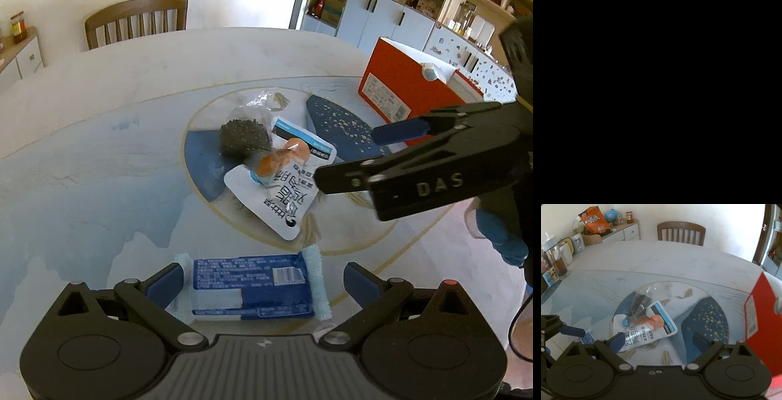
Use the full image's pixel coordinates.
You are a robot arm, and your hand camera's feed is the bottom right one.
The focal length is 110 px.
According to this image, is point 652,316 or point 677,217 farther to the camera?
point 677,217

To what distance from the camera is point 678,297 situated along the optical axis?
266 mm

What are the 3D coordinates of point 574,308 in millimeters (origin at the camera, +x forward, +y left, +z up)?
(252, 243, -14)

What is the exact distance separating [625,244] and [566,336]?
1.645 ft

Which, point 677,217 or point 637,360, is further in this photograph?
point 677,217

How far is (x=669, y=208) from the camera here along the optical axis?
2.734 ft

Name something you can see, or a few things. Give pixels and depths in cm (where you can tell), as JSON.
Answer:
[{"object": "wooden chair", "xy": [681, 225], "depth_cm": 88.7}, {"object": "red box", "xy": [762, 325]}, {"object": "white pouch", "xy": [646, 329], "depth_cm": 19.6}, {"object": "orange sausage pack", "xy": [654, 321], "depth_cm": 20.6}, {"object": "small colourful box", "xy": [550, 276]}]

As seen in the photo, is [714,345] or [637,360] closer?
[714,345]

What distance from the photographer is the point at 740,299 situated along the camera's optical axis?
26.2cm

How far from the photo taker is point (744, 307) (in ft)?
0.80

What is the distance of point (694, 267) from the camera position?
358mm

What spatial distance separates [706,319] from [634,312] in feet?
0.47

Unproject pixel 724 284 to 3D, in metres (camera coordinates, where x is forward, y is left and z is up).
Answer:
(0.299, -0.184, 0.051)

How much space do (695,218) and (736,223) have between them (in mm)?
416

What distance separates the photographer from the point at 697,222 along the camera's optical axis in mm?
874

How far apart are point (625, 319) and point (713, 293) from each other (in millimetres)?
219

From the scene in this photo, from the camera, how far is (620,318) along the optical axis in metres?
0.21

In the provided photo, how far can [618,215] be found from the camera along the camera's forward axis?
93.2 cm
